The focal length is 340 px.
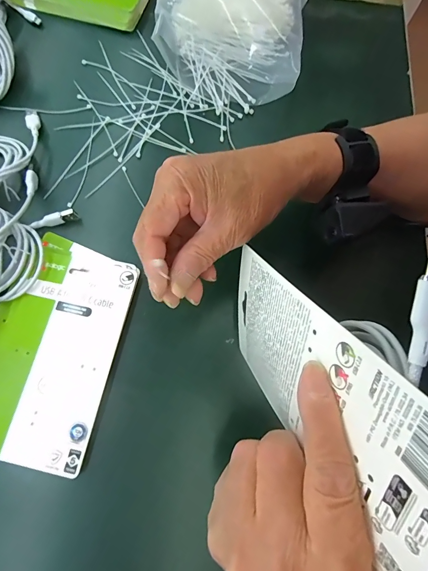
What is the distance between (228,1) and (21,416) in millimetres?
478

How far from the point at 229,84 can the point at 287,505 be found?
40.1 cm

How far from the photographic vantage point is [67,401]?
0.294 m

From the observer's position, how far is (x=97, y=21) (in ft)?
1.315

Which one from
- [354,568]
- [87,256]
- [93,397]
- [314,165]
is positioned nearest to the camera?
[354,568]

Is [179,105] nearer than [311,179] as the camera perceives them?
No

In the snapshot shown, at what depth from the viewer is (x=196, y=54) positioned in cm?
38.9

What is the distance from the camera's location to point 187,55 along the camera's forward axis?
0.388 metres

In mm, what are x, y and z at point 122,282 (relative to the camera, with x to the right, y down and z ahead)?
(-88, -4, 322)

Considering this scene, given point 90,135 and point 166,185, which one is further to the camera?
point 90,135

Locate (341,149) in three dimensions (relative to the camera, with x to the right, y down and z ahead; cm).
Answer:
(9.7, -10.5, 25.2)

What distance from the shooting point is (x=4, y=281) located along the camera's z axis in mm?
307

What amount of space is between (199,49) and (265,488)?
1.454ft

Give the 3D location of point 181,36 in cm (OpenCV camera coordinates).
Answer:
(-3.9, -30.2, 38.9)

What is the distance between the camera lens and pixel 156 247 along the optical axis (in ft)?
0.726

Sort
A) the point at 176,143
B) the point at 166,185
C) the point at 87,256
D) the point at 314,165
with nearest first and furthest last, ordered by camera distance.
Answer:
1. the point at 166,185
2. the point at 314,165
3. the point at 87,256
4. the point at 176,143

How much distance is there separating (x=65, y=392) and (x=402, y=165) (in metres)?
0.342

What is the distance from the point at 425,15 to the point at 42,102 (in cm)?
168.5

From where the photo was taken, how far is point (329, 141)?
25.3cm

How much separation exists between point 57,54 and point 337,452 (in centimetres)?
50.1

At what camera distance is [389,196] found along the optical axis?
29.4cm

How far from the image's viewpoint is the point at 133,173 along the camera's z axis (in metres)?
0.359

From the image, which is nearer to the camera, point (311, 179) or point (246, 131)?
point (311, 179)
